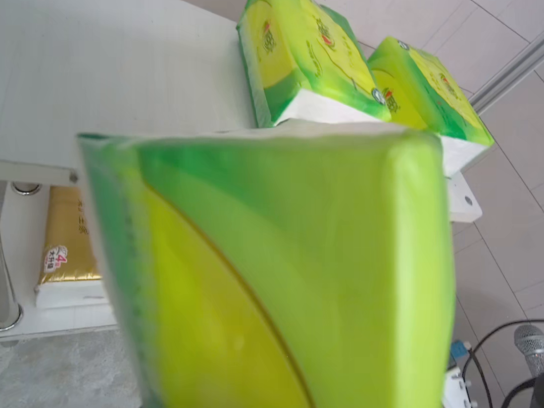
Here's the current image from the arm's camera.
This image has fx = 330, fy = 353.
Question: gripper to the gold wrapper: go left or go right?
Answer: left

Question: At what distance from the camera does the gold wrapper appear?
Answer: 0.340 metres

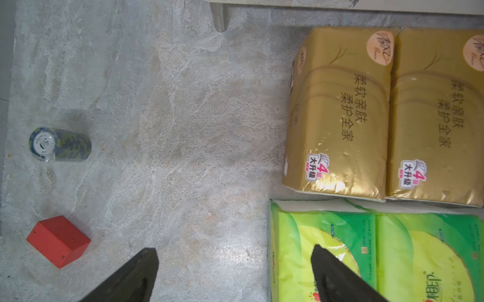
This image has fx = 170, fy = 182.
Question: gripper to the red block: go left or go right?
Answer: left

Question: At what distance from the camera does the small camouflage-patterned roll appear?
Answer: 0.198 metres

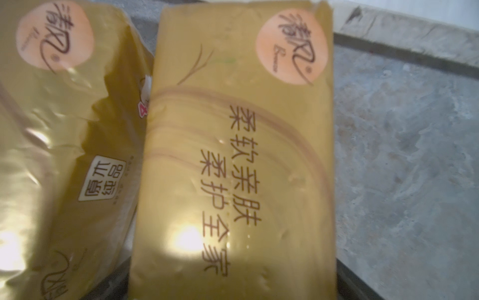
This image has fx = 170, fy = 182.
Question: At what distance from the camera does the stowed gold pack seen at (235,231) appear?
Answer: 0.060 metres

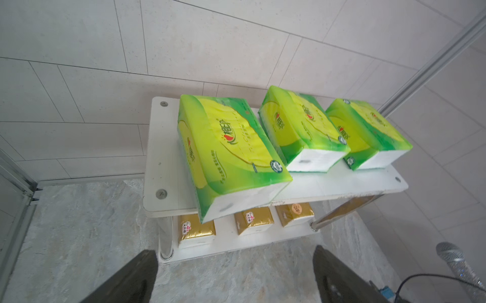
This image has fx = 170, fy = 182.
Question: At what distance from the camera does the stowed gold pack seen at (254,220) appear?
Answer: 0.432 metres

